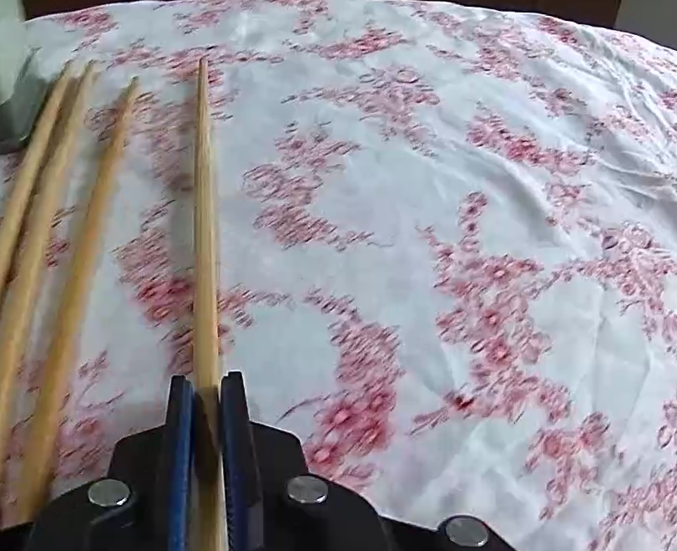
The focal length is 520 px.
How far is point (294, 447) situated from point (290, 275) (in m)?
0.066

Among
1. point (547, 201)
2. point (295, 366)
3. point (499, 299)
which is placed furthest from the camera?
point (547, 201)

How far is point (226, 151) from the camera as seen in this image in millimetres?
183

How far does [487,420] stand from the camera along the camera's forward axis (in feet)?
0.425

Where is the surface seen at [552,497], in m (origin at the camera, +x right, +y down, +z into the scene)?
(0.059, 0.056, 0.118)

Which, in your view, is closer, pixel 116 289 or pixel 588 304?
pixel 116 289

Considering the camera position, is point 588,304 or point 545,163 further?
point 545,163

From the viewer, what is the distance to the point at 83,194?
0.161 m

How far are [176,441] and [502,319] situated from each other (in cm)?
10.2

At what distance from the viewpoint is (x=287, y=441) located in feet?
0.313

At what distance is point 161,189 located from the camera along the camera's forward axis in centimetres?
16.6

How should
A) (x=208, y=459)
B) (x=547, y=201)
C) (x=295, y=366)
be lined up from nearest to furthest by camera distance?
1. (x=208, y=459)
2. (x=295, y=366)
3. (x=547, y=201)

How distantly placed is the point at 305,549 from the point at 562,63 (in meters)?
0.305

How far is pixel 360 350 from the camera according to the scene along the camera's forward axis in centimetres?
13.8

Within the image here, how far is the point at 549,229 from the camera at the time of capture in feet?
0.595

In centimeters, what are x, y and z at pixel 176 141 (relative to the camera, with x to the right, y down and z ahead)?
(-6.0, -5.1, 18.4)

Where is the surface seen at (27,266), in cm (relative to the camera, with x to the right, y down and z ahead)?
(-9.3, -0.2, 13.5)

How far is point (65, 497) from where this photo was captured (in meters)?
0.068

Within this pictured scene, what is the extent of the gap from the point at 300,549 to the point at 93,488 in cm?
3.5

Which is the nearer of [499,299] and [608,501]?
[608,501]

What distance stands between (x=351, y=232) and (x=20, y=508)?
12.5 cm

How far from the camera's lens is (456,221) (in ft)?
0.578

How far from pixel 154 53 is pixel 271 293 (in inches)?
6.04
